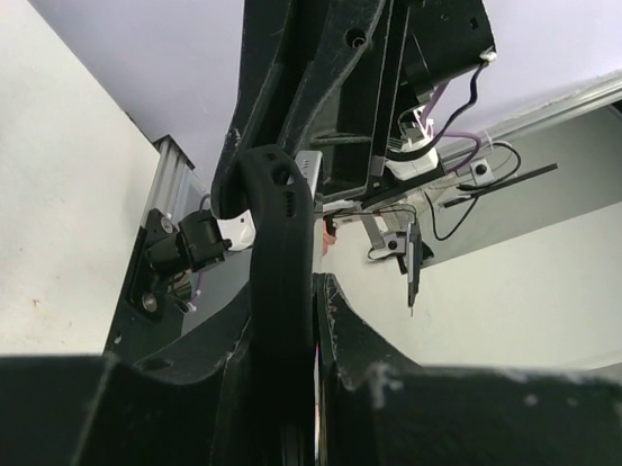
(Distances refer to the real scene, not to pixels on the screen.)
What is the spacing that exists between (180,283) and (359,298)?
2.23 metres

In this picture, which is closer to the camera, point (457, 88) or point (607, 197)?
point (457, 88)

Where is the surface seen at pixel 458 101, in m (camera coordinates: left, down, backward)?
(-0.297, -0.264, -0.884)

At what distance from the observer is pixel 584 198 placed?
2.70m

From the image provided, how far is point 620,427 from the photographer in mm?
31

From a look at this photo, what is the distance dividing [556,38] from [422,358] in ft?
6.58

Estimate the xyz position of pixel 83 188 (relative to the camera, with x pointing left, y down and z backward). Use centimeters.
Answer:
(31.8, -6.2, -61.6)

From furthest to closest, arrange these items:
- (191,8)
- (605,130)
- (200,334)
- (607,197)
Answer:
(605,130) → (607,197) → (191,8) → (200,334)

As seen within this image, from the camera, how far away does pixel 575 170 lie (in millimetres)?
2836

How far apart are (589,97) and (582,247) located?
197.9cm

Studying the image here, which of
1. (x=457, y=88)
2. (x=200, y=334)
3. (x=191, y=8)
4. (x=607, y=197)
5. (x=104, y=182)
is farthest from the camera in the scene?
(x=607, y=197)

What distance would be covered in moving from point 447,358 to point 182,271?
6.855 feet

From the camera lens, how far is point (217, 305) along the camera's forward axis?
842 millimetres

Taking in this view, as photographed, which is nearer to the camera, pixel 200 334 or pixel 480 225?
pixel 200 334

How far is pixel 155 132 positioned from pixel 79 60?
19.4 centimetres

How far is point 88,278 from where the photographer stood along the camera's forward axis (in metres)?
0.57

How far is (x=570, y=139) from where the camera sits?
9.779ft

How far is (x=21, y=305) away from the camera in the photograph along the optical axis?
46.7 centimetres

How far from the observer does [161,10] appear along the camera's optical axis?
72.0 cm

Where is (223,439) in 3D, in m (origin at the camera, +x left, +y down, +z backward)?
(0.012, 0.028, -0.060)

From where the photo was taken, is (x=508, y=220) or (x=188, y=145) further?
(x=508, y=220)

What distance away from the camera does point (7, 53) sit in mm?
570

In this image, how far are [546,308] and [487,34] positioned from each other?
2.51 metres
